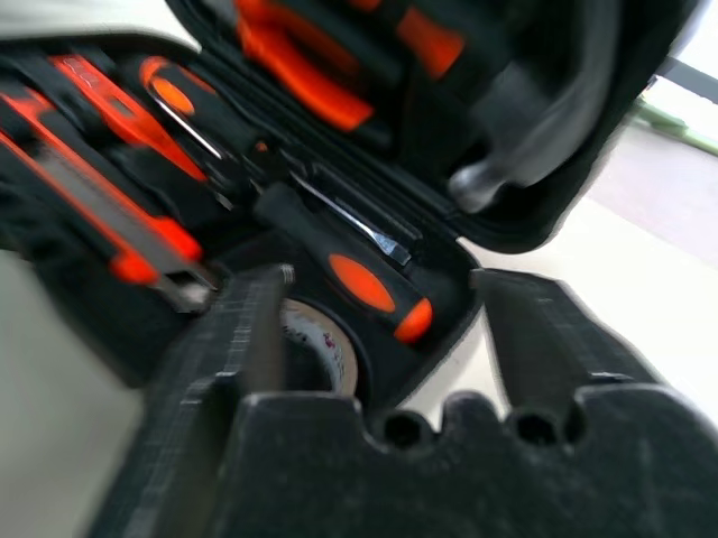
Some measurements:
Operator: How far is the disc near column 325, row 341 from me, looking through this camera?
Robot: 15.6 centimetres
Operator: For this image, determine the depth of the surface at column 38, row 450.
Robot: 11.8 centimetres
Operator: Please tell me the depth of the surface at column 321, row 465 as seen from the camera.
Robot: 5.3 centimetres
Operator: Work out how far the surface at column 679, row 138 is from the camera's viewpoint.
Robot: 40.7 centimetres
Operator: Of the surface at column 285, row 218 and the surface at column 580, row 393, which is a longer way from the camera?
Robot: the surface at column 285, row 218
